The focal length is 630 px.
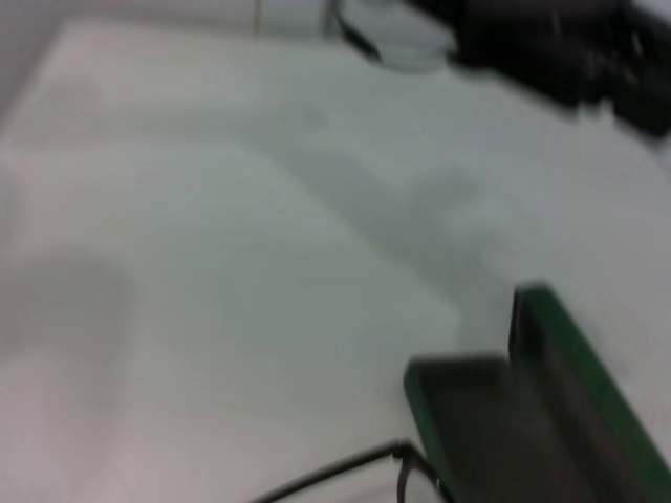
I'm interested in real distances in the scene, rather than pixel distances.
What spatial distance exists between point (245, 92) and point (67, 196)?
0.215 meters

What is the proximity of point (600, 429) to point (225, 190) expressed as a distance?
0.967ft

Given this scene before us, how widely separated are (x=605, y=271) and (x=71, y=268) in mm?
358

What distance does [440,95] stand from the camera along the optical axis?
64.8 cm

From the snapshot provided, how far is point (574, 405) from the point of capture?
0.298 m

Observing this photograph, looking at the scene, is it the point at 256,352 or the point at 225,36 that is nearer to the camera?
the point at 256,352

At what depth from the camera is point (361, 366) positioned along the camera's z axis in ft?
1.141

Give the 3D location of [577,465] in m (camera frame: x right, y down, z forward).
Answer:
(0.111, 0.101, 0.305)

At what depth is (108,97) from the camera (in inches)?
20.97

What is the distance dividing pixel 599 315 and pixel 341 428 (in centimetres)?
21.1

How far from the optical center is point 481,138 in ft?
1.939

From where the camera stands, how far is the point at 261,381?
0.330 metres

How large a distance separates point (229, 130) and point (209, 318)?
0.713 feet

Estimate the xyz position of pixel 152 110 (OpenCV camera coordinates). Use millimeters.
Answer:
(-158, -118, 529)

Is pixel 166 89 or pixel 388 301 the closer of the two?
pixel 388 301

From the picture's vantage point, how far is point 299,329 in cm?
35.9

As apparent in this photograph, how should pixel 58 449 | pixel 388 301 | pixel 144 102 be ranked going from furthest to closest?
pixel 144 102 → pixel 388 301 → pixel 58 449

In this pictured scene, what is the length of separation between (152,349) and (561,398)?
209 mm

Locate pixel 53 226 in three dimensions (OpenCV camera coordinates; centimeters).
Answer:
(-17.8, -1.6, 39.6)

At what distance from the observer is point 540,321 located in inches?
12.16

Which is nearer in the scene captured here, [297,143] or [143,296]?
[143,296]

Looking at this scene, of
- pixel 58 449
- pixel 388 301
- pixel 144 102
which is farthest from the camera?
pixel 144 102

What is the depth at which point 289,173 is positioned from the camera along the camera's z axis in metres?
0.493
